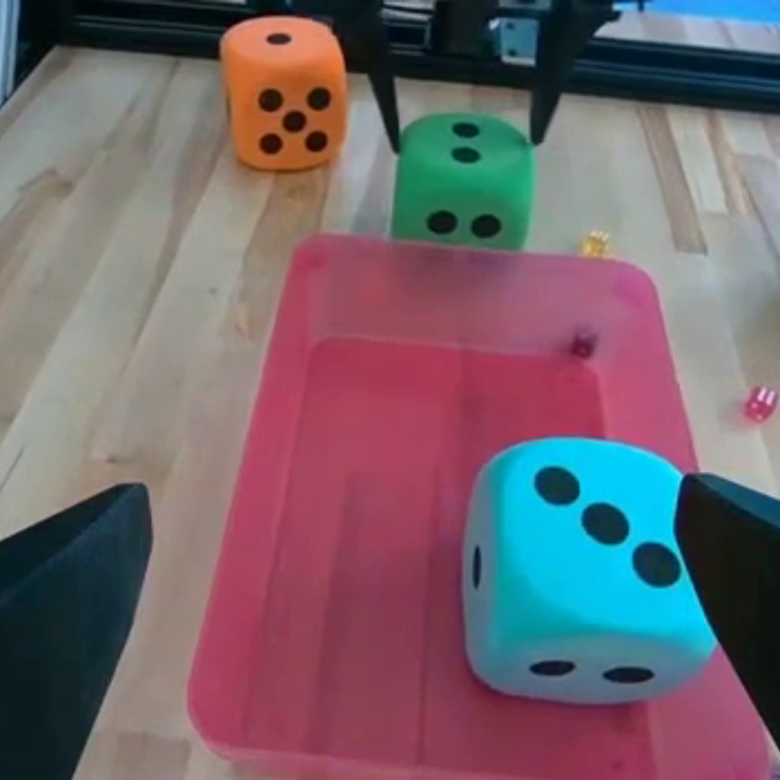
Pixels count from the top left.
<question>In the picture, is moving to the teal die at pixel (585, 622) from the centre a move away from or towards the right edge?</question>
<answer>towards</answer>
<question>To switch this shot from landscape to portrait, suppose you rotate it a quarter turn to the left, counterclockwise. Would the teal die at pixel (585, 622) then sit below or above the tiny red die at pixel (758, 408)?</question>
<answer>below</answer>
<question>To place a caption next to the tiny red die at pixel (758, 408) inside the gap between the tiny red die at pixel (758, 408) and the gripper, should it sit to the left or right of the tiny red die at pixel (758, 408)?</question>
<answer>left</answer>
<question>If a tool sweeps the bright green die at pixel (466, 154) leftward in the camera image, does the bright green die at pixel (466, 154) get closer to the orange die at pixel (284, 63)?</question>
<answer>yes</answer>
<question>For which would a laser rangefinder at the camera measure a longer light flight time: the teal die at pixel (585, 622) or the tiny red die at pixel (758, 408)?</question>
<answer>the tiny red die</answer>
